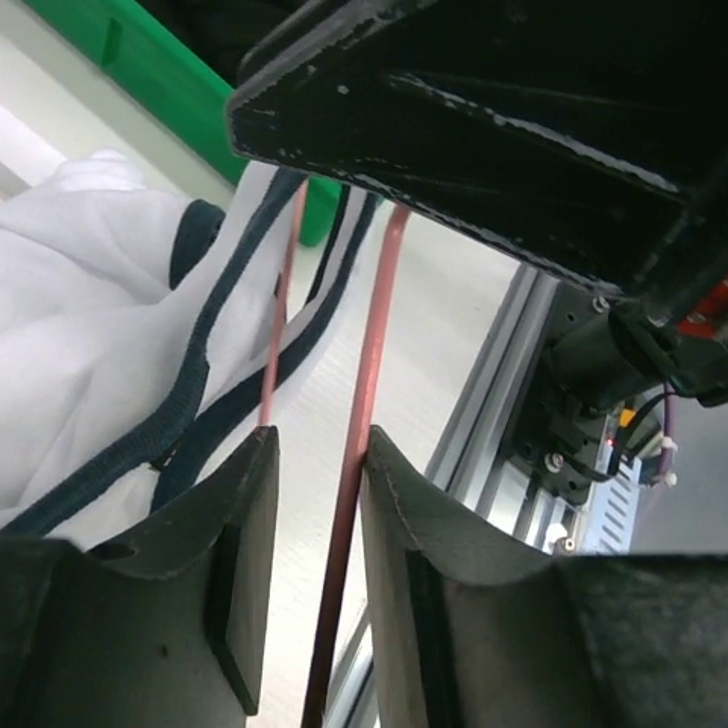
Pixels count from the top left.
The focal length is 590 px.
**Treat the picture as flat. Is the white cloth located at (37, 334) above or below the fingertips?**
above

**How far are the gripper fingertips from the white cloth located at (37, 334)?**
5.0 in

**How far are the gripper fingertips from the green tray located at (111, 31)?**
12.2 in

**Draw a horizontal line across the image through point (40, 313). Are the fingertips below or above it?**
below

